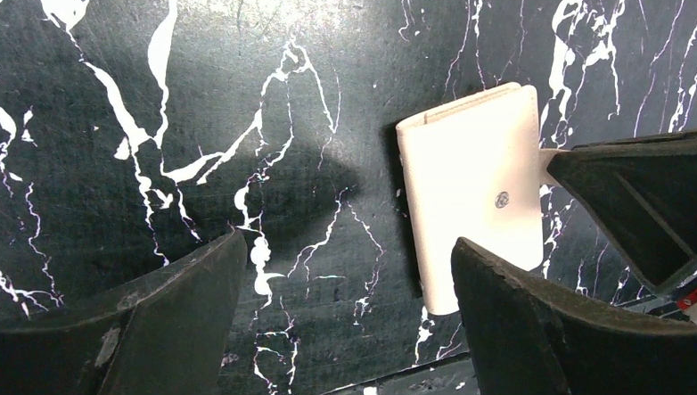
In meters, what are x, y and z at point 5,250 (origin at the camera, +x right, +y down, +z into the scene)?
(-0.115, 0.018, 0.129)

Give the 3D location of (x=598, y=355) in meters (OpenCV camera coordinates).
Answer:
(0.040, 0.025, 0.060)

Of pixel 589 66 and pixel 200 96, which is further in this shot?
pixel 589 66

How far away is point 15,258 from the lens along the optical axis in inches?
5.13

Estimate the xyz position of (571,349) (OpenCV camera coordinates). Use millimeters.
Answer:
(39, 27, 67)

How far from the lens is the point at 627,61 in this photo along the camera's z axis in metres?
0.229

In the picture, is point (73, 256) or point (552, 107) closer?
point (73, 256)

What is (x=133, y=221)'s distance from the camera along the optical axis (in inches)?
5.59

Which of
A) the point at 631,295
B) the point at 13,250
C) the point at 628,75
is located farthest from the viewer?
the point at 631,295

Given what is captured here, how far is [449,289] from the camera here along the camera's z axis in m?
0.199

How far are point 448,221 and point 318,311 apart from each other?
7.7cm

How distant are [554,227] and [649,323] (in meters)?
0.203

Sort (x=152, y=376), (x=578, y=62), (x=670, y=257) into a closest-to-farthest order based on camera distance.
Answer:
(x=152, y=376) → (x=670, y=257) → (x=578, y=62)

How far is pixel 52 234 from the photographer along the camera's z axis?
13.3 cm

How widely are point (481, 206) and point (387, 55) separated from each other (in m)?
0.084

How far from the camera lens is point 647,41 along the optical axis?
9.09 inches

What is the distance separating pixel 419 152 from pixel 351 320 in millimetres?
96

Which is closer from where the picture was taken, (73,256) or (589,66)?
(73,256)

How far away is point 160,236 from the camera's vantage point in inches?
5.83

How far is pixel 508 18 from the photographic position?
183 mm

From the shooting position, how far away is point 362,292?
0.651ft

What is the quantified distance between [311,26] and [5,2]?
9.2 cm

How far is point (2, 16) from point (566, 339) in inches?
6.48
